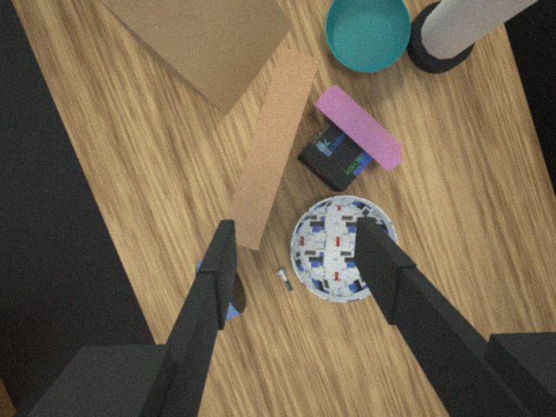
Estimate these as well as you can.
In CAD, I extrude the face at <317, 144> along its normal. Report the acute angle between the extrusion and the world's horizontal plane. around 90 deg
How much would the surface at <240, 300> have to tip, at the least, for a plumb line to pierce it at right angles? around 89 deg
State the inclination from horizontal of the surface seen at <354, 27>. around 0 deg
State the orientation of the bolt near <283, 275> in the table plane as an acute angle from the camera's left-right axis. around 63 deg
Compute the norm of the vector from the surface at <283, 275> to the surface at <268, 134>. around 202 mm
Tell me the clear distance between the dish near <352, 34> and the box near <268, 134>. around 40 mm
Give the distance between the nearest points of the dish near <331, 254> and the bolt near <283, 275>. around 22 mm
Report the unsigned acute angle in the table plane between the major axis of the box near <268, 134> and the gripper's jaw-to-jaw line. around 71 deg
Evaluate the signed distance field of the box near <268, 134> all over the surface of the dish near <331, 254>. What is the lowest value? around 38 mm
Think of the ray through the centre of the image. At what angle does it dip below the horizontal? around 86 deg
